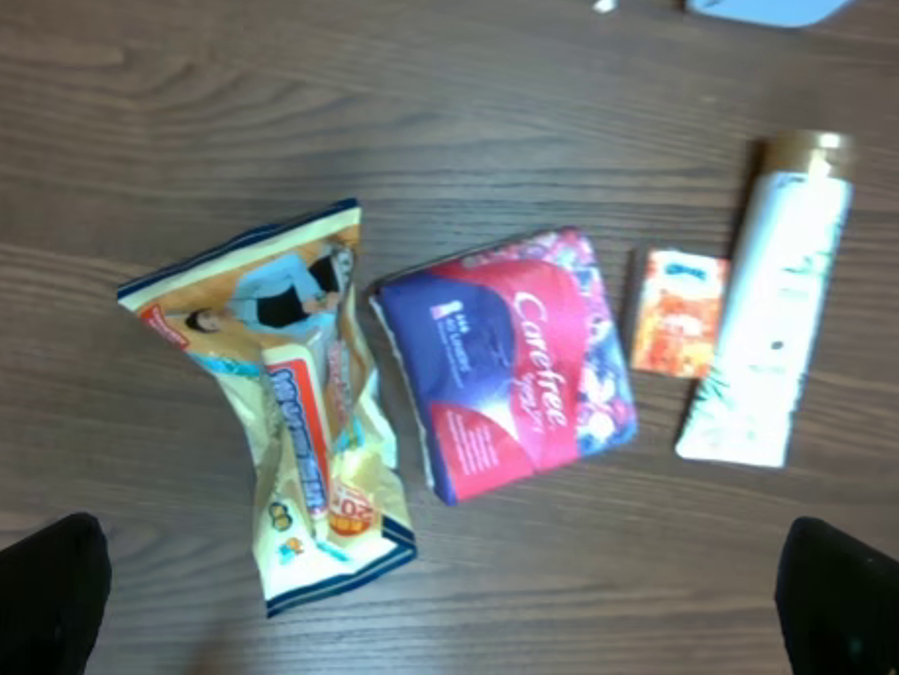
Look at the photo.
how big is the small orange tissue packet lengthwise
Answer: About 7.3 cm.
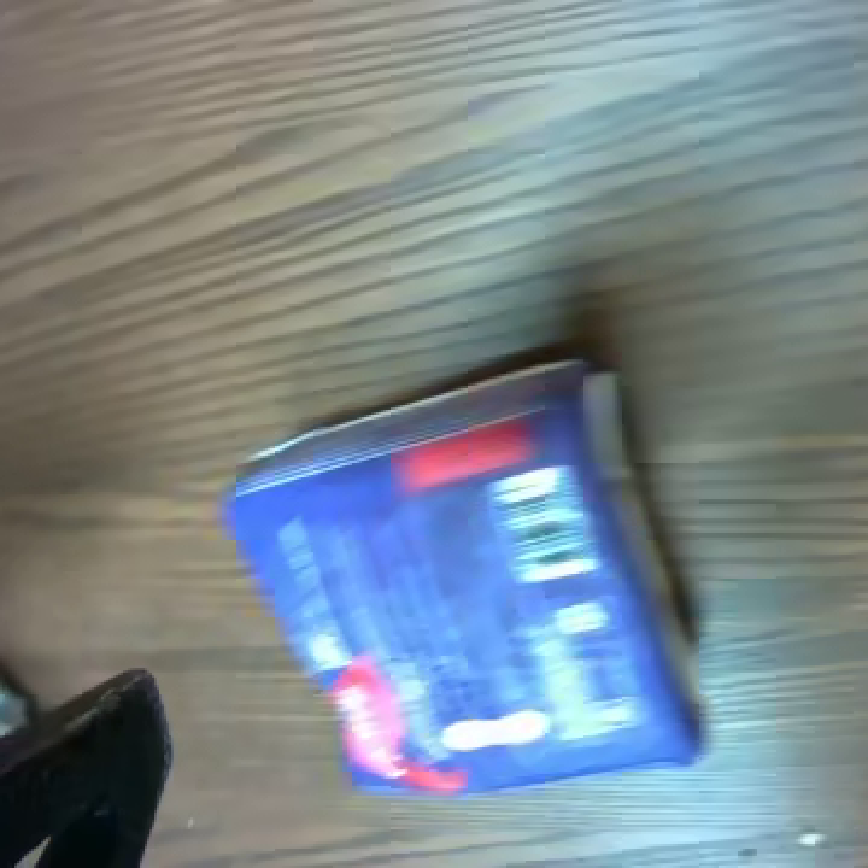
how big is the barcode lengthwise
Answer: About 3.3 cm.
